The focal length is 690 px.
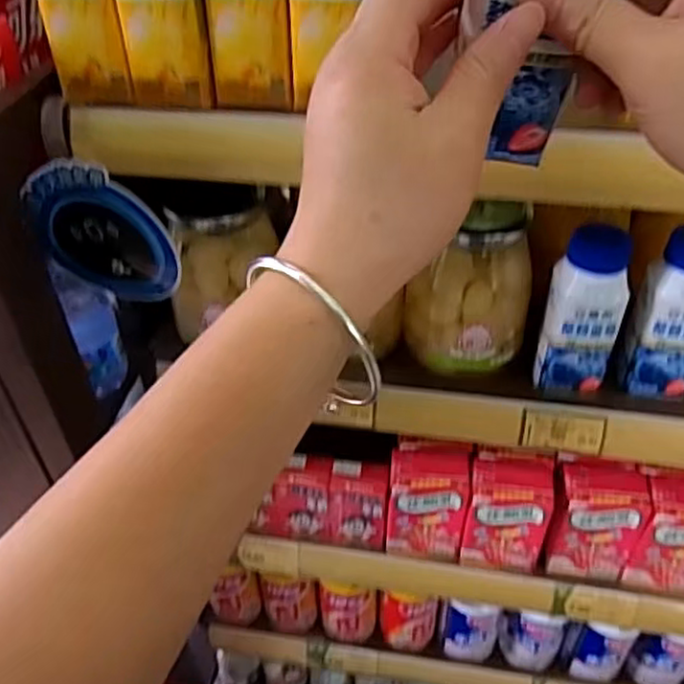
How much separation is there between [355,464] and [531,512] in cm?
15.4

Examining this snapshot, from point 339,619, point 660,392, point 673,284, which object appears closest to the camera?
point 673,284

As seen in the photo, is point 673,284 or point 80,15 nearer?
point 80,15

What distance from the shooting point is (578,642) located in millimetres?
724

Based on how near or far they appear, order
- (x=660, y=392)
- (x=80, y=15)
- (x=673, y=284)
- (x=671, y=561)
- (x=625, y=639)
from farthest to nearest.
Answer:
(x=625, y=639) → (x=671, y=561) → (x=660, y=392) → (x=673, y=284) → (x=80, y=15)

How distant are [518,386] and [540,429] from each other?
0.127ft

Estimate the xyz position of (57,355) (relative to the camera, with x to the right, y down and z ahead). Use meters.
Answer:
(-0.201, 0.010, 0.487)

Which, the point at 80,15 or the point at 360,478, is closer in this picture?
the point at 80,15

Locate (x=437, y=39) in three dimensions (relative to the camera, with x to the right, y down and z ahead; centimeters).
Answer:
(4.0, -12.6, 28.7)

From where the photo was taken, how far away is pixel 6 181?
1.356ft

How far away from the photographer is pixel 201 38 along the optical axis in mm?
405

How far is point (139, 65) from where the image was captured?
0.418 metres

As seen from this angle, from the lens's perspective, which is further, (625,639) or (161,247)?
(625,639)

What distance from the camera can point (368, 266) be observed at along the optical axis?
0.228 meters

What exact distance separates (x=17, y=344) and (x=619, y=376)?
17.74 inches

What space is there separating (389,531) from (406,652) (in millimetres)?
235

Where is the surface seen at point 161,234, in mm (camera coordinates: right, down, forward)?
(-113, -67, 429)

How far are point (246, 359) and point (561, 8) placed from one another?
16.2cm

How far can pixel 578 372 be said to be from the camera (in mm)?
520

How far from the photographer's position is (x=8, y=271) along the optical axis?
426 millimetres

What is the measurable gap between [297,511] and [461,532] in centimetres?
14.7

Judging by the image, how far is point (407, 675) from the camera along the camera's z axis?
782 mm

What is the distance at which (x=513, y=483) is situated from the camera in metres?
0.574
